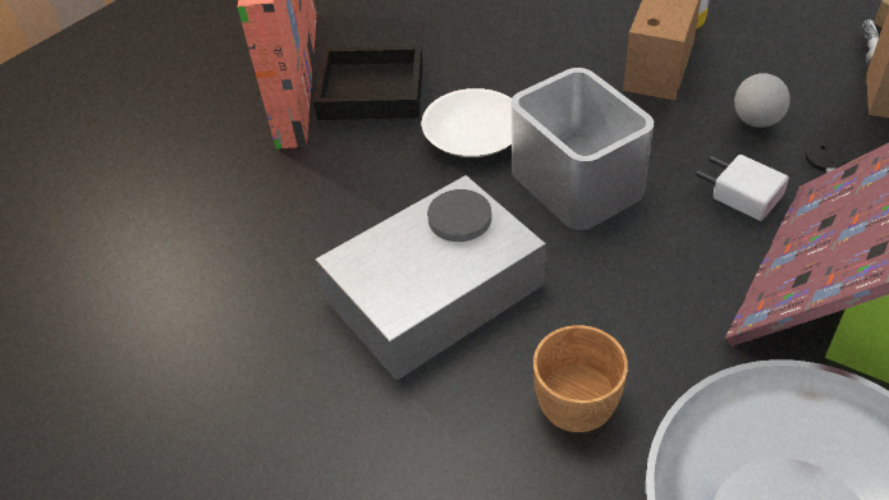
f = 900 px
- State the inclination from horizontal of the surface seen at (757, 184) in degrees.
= 0
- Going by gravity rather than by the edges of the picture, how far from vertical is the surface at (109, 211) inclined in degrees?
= 90
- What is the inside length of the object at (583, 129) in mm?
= 74
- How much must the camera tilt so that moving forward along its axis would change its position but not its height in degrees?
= 48
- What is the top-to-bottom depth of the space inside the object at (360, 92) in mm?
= 13
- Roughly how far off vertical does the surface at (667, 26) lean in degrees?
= 89
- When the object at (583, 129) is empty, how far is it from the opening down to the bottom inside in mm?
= 58
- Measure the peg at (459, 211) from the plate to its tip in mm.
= 6
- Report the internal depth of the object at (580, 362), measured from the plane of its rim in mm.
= 32
